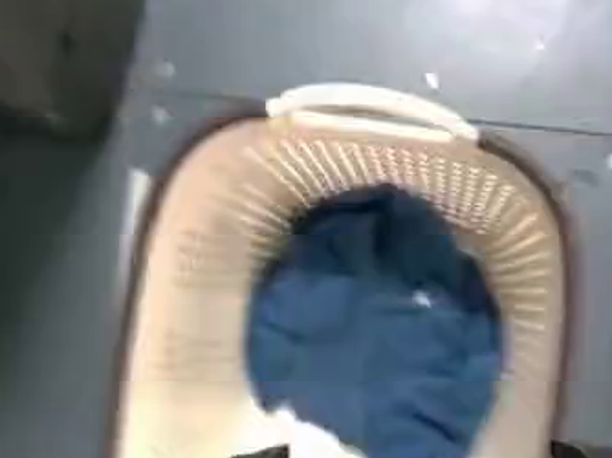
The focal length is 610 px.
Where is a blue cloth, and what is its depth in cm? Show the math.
Position in the image: (374, 317)
Opposite edges: (287, 250), (478, 428)
Apparent span = sqrt((478 - 287)^2 + (428 - 250)^2) = 261 px
Real span ≈ 19.2 cm
Distance from the camera = focal length * real span / apparent span = 610 * 19.2 / 261 = 44.9 cm
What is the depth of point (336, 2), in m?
0.444
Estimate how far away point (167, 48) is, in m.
0.466
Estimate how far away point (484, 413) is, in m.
0.440
